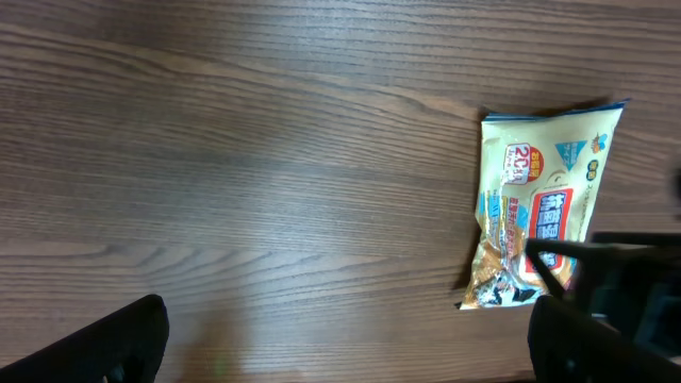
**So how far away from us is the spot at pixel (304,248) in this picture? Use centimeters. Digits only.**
33.0

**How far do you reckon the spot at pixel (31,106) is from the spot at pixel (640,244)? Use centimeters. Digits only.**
45.5

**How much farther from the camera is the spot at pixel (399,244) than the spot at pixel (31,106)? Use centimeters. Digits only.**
11.2

